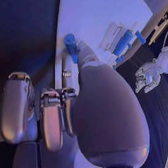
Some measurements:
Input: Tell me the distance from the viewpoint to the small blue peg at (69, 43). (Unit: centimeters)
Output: 10.7
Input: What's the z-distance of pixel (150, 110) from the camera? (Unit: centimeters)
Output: 104.5
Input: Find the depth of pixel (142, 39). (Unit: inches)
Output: 9.1
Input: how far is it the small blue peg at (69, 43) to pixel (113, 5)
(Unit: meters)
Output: 0.095
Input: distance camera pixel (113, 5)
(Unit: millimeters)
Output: 111
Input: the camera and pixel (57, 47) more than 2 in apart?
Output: Yes.
